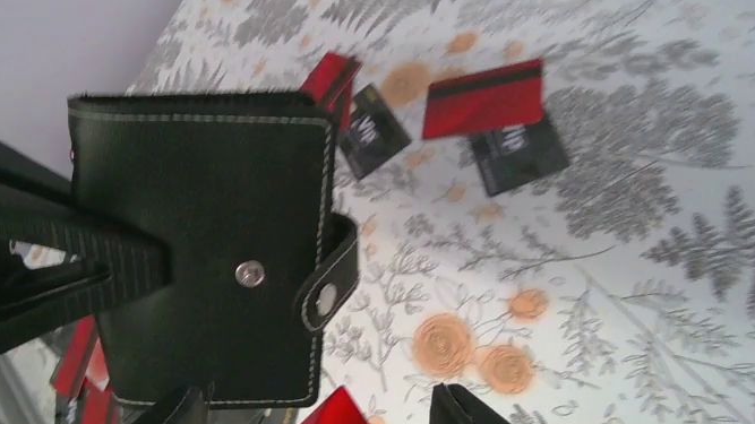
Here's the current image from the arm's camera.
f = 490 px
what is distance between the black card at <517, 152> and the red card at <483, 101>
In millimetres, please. 54 mm
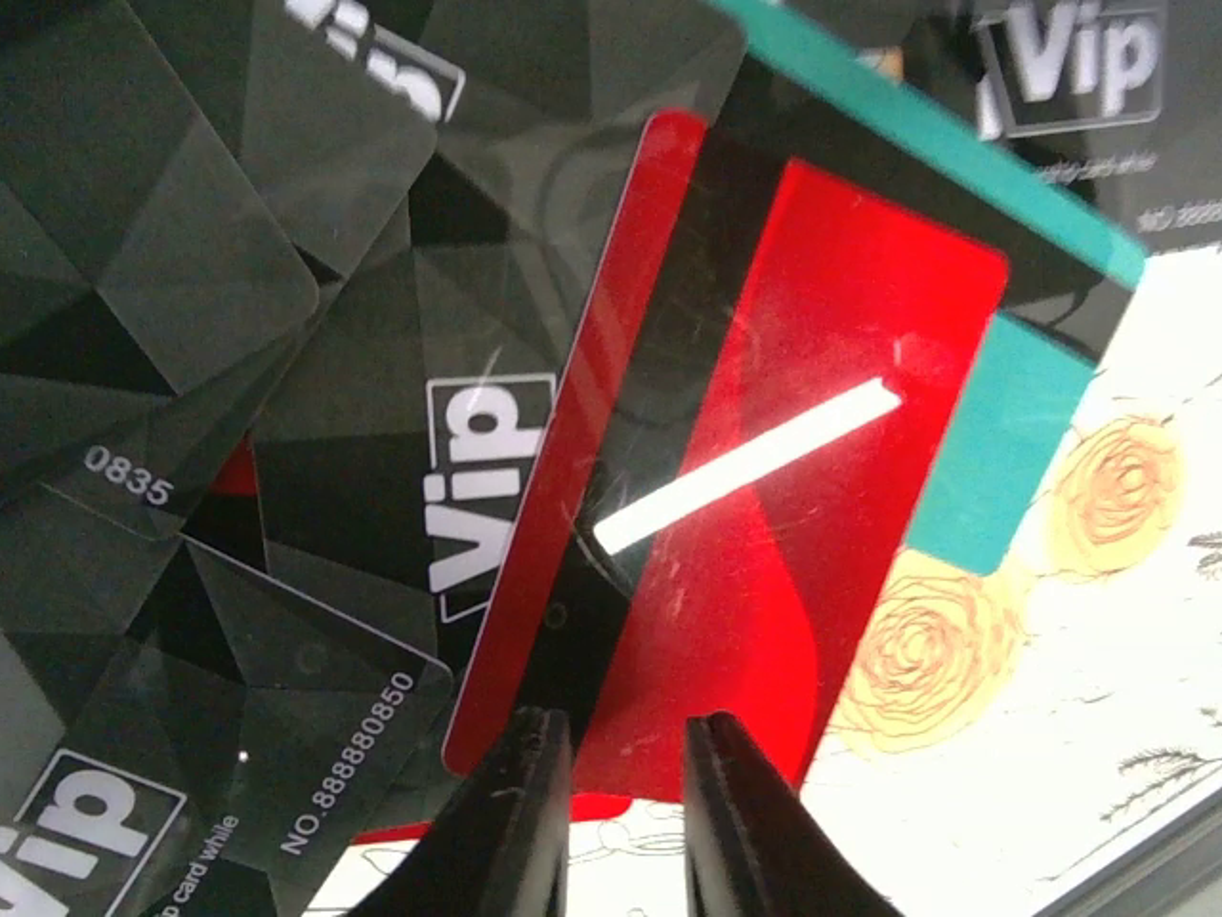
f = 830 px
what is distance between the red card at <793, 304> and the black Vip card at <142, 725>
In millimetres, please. 92 mm
